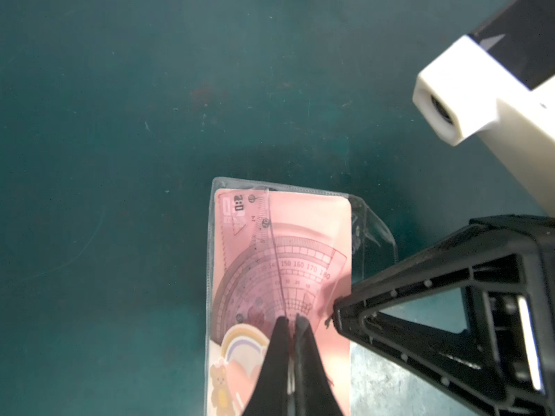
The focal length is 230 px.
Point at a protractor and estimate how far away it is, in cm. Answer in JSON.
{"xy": [307, 262], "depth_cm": 10.8}
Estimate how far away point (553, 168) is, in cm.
7.3
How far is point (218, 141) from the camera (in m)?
0.16
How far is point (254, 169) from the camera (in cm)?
16.1
